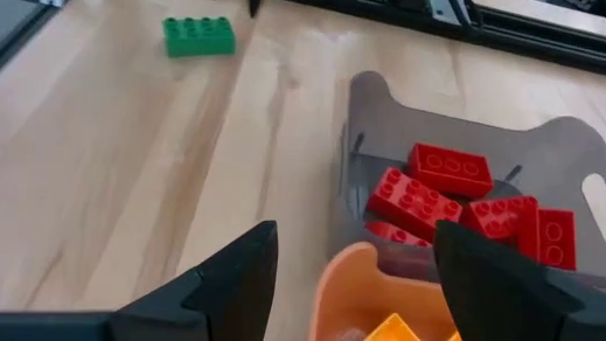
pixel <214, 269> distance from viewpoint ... 7.4cm
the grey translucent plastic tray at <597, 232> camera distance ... 24.7cm
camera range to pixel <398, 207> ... 26.6cm
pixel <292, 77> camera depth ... 36.9cm
